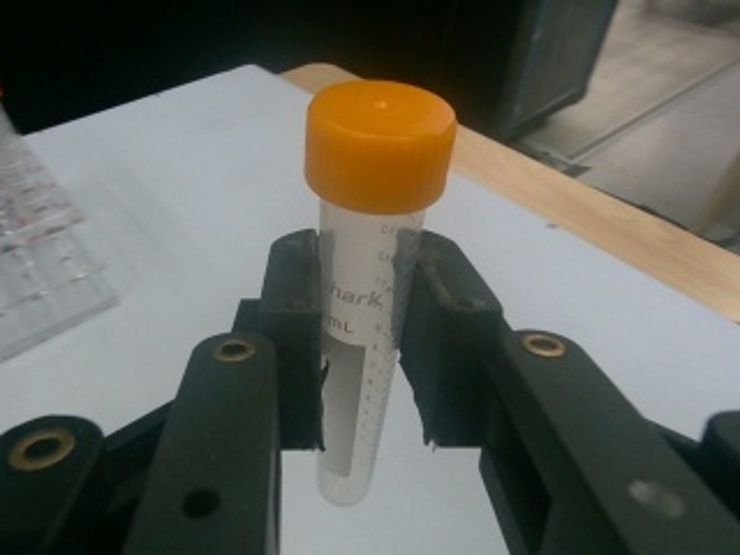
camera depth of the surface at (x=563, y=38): 1616 mm
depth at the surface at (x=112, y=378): 271 mm
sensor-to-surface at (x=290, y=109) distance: 507 mm
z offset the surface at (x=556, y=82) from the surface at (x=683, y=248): 1329 mm
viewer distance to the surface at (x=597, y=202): 452 mm
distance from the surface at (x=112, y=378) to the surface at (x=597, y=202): 405 mm
